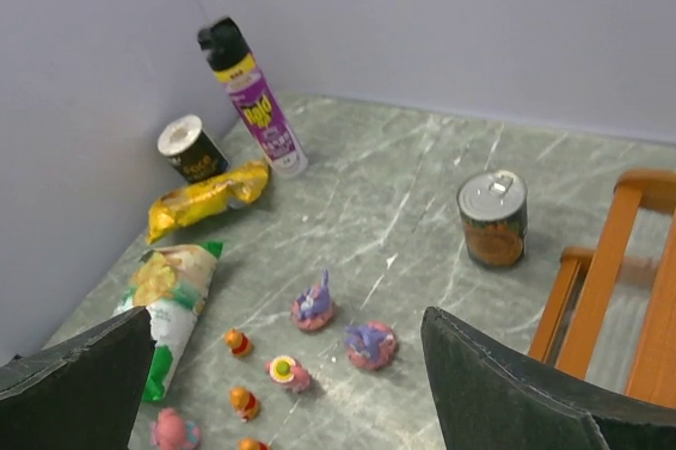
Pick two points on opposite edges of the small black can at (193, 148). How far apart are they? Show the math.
True size ≈ 8.9 cm
Endpoints: (170, 164), (211, 138)
Apparent size = √((211 − 170)² + (164 − 138)²) = 49 px
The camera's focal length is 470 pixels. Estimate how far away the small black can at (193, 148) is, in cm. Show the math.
Distance = focal length × true size / apparent size = 470 × 8.9 / 49 = 85.4 cm
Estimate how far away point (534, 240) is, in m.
0.592
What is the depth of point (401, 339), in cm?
58.8
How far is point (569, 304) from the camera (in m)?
0.517
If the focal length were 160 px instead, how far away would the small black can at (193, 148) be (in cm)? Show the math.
Distance = focal length × true size / apparent size = 160 × 8.9 / 49 = 29.1 cm
